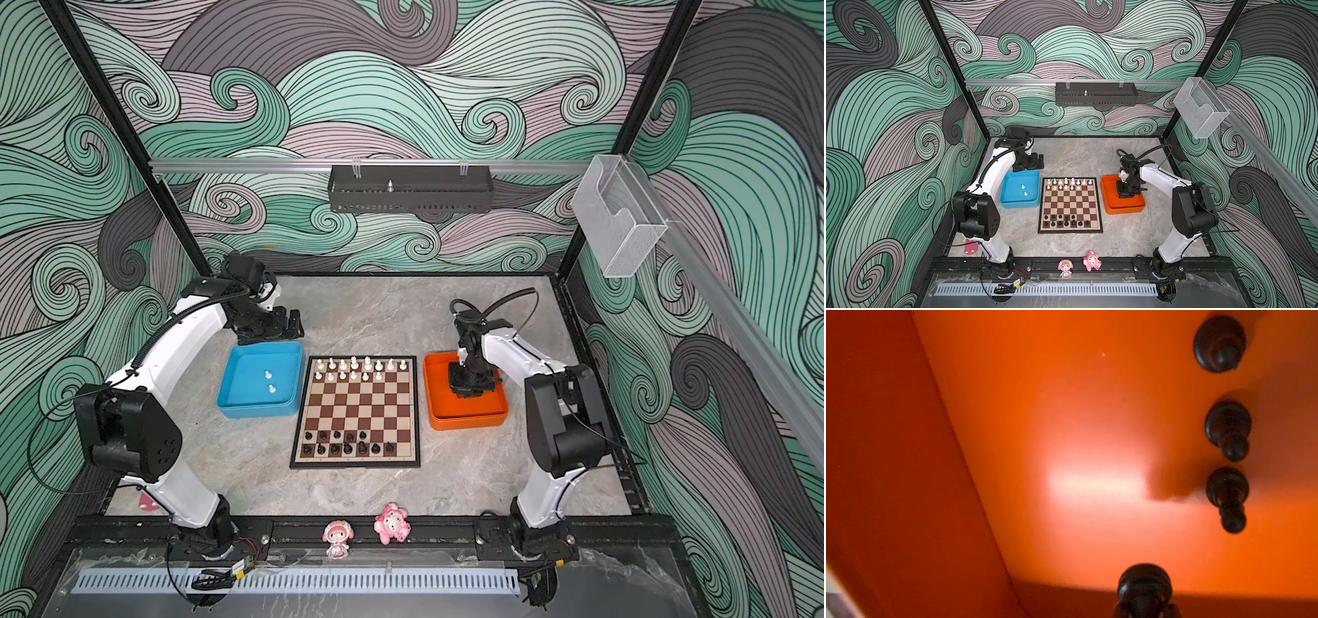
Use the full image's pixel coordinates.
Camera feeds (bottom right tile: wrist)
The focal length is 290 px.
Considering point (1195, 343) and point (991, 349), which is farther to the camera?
point (991, 349)

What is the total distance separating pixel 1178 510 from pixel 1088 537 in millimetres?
44

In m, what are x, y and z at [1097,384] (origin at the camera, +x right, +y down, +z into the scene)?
(0.010, -0.026, 0.103)

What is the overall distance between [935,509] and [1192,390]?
103mm

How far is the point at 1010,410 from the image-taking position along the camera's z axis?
0.12m

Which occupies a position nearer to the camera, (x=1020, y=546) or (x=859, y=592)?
(x=859, y=592)

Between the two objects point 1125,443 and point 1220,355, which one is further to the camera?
point 1125,443

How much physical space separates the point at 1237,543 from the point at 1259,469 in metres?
0.03

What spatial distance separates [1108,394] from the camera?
103mm

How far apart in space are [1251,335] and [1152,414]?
4.0cm

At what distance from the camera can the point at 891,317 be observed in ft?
0.36

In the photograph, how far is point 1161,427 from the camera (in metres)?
0.10

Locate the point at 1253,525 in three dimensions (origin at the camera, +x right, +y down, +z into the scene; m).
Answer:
(0.073, 0.023, 0.105)

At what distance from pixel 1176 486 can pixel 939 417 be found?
9.6 centimetres

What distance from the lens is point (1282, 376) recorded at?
79mm

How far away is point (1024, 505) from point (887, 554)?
4.8cm

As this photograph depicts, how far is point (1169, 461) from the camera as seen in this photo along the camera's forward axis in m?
0.11

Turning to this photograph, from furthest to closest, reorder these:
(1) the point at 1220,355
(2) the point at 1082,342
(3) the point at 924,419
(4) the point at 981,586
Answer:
(4) the point at 981,586, (3) the point at 924,419, (2) the point at 1082,342, (1) the point at 1220,355

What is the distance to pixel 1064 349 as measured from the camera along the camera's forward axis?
0.10m

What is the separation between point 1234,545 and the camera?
11.2 centimetres

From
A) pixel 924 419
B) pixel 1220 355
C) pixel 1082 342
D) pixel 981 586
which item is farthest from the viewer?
pixel 981 586

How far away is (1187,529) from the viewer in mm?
117

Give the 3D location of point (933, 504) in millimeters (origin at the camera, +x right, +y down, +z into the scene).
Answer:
(-48, 14, 124)
